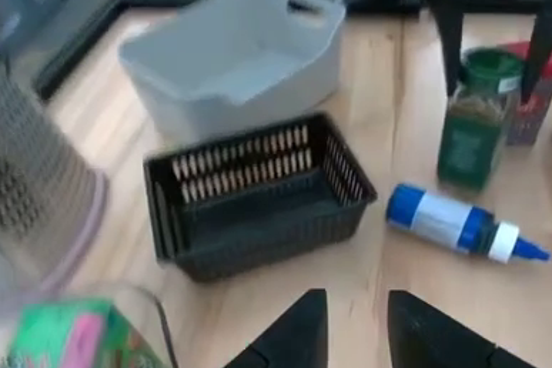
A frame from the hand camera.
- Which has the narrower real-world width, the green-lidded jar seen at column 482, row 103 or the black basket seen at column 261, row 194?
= green-lidded jar
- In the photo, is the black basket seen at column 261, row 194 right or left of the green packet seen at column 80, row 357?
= right
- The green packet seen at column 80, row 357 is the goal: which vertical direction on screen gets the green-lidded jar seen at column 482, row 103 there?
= down
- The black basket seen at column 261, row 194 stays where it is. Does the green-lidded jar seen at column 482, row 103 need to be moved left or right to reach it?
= left
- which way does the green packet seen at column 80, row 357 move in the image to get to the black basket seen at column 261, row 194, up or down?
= up
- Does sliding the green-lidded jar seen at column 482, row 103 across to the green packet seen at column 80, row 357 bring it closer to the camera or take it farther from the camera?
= closer
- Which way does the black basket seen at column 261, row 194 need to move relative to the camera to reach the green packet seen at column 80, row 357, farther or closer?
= closer
